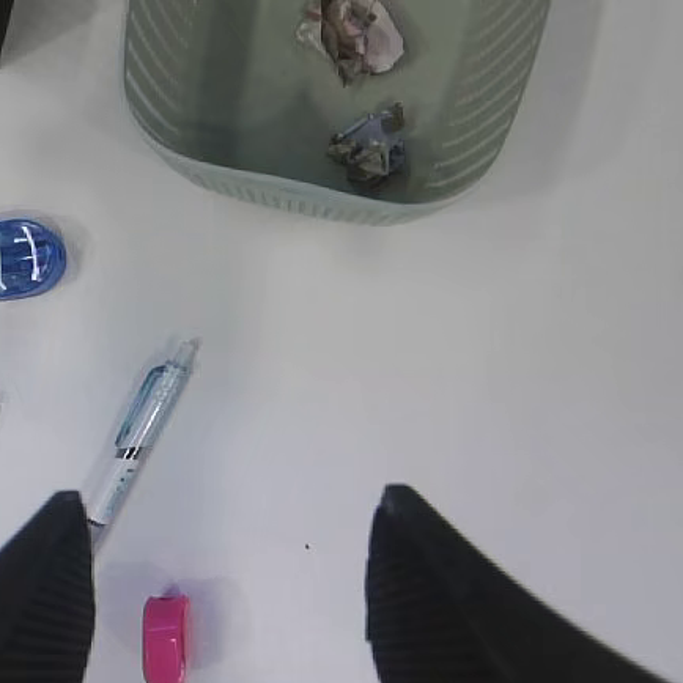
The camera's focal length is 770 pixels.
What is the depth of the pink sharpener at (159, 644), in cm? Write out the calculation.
Actual size ≈ 2.0 cm
Opposite edges: (142, 644), (188, 645)
Apparent size = √((188 − 142)² + (645 − 644)²) = 46 px
Depth = focal length × actual size ÷ apparent size = 770 × 2.0 ÷ 46 = 33.5 cm
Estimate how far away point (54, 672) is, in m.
0.097
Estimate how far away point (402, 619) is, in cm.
10.1
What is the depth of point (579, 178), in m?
0.373
